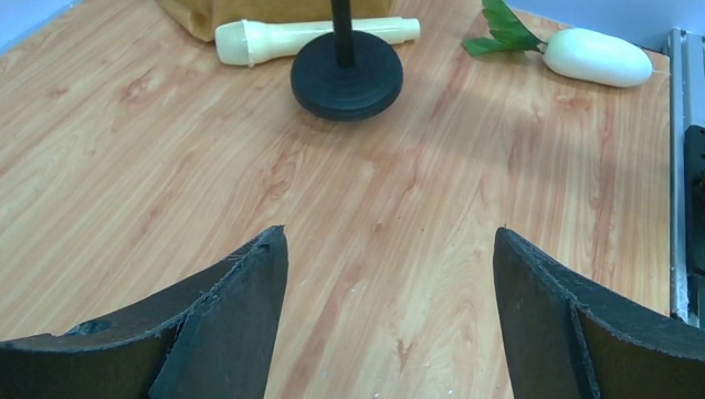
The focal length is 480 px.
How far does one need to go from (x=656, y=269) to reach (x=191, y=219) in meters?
0.41

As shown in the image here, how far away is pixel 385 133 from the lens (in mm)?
490

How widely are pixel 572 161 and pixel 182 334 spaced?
0.48m

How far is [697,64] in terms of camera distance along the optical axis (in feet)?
1.93

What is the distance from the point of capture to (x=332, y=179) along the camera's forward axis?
0.45m

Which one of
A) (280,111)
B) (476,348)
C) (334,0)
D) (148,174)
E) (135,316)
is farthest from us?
(280,111)

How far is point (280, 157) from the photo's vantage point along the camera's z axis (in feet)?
1.53

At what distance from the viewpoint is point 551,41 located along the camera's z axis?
0.55 m

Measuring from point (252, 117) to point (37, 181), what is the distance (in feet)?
0.64

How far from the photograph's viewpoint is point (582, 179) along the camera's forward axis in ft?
1.53

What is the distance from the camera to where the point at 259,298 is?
0.12 m

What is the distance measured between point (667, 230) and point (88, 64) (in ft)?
2.03

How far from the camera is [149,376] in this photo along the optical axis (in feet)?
0.22

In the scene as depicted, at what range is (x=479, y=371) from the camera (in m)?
0.36

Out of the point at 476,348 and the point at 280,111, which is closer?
the point at 476,348

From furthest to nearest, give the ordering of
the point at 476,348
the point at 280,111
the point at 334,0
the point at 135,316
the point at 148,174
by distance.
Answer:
1. the point at 280,111
2. the point at 148,174
3. the point at 334,0
4. the point at 476,348
5. the point at 135,316

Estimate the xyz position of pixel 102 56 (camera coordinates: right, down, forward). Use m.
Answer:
(-0.270, -0.155, 0.534)

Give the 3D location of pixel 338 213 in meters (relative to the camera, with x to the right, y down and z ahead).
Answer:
(-0.012, 0.013, 0.432)

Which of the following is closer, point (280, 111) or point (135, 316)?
point (135, 316)

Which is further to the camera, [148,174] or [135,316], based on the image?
[148,174]

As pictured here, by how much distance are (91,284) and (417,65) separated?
39.3 centimetres

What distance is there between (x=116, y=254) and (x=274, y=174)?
0.14m

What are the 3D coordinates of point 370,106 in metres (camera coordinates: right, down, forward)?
(0.017, -0.085, 0.435)
